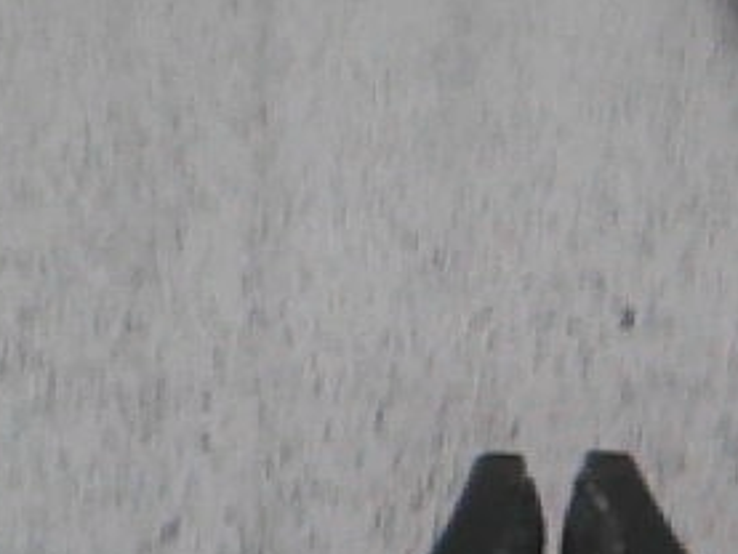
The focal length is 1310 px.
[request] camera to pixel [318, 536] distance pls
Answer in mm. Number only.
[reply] 226
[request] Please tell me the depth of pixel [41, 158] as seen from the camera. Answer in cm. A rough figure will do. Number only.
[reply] 34
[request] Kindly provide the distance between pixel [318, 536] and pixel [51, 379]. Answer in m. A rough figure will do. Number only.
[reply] 0.07
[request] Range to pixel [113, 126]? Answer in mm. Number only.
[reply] 359
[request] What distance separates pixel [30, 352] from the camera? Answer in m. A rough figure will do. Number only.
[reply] 0.27
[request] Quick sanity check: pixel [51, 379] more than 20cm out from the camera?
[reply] Yes
